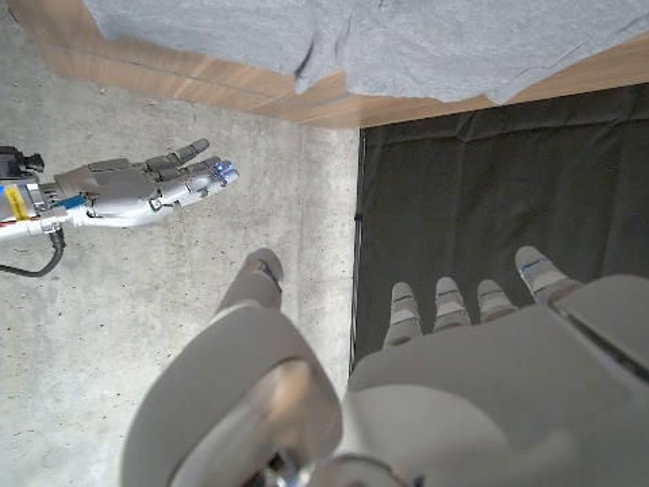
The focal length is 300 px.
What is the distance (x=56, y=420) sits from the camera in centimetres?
78.3

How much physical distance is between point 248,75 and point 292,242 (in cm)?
51.0

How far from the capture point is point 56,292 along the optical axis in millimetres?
750

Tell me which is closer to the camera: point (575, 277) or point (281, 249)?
point (575, 277)

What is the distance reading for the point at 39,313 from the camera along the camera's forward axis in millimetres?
742

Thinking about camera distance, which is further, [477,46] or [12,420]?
[12,420]

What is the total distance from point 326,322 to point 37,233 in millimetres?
858

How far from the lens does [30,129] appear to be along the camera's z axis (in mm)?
697

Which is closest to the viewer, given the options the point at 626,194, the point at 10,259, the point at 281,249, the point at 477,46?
the point at 477,46

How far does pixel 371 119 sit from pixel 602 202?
1.819ft

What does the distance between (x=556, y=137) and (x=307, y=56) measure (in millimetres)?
445

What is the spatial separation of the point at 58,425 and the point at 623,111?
129.8 cm

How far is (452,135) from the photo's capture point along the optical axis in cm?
68.4

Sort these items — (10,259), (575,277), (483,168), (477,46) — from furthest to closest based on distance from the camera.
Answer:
1. (10,259)
2. (483,168)
3. (575,277)
4. (477,46)

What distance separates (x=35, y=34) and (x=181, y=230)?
0.425 metres

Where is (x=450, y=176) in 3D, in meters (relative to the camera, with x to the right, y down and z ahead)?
(0.302, -0.146, 0.688)

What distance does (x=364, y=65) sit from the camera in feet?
1.314

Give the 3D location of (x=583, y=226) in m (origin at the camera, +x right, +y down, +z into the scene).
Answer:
(0.440, -0.027, 0.463)

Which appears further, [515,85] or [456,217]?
[456,217]

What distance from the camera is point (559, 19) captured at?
26.8 cm

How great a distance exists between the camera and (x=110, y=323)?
0.804m

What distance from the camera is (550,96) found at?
499mm

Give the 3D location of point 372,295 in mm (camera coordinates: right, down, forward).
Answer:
(159, 156, 953)
